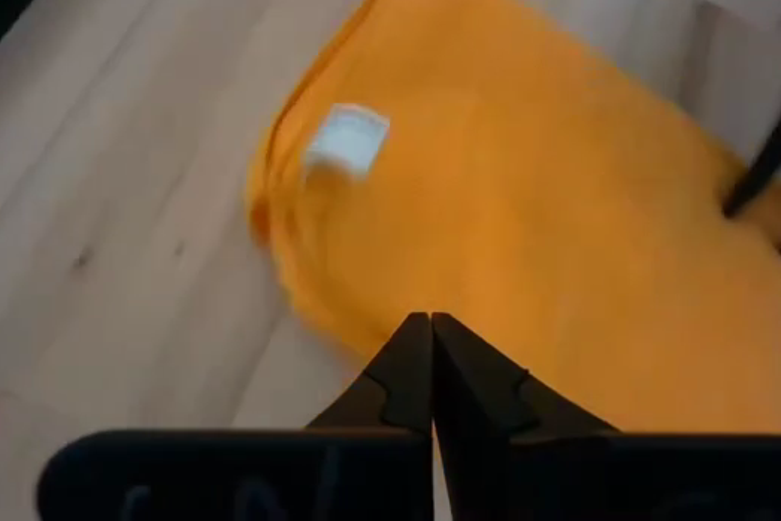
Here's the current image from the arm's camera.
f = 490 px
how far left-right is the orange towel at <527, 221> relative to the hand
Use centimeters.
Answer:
3.9 cm right.
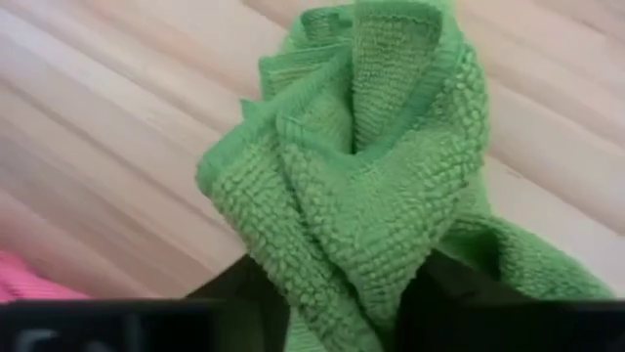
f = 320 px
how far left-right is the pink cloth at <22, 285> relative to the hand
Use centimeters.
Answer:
14.8 cm left.
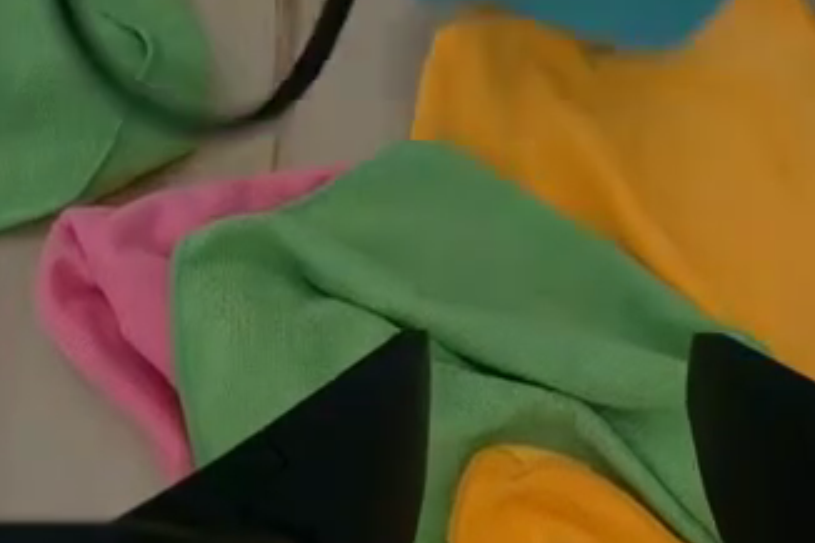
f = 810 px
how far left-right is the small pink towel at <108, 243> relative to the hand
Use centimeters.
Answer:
16.2 cm left.
